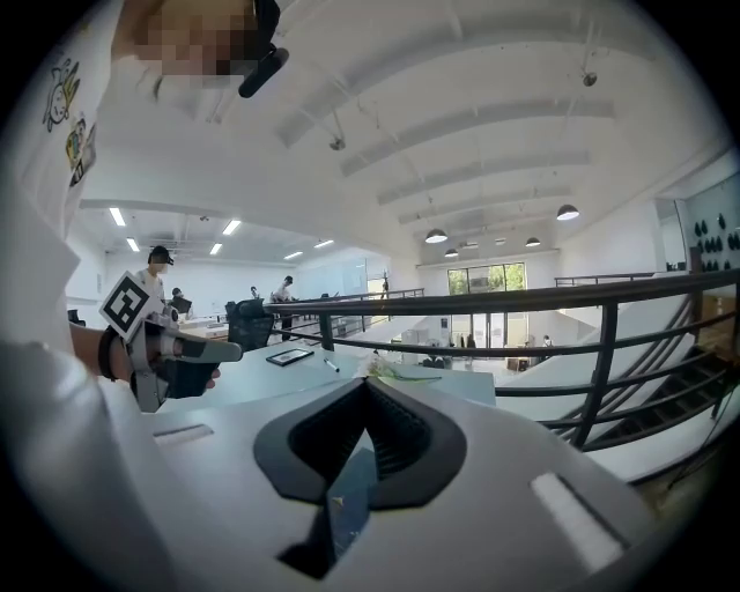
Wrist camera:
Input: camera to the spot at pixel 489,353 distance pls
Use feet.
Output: 1.9 ft.
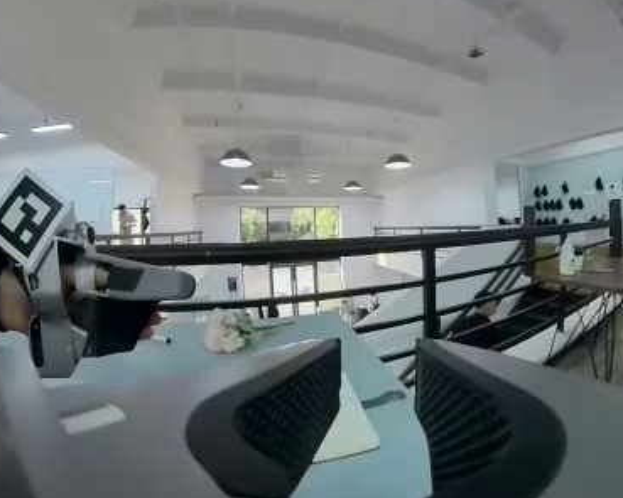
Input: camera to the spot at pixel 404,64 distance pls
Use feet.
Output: 10.3 ft.
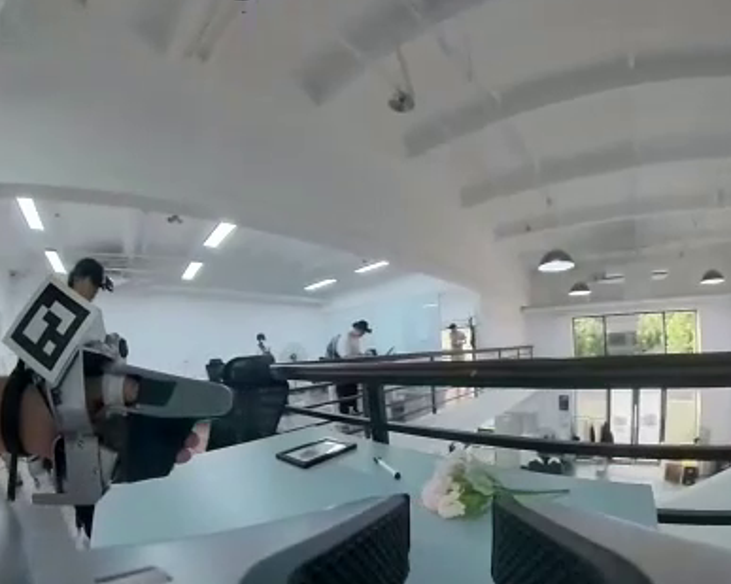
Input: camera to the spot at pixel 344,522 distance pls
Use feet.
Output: 0.2 ft.
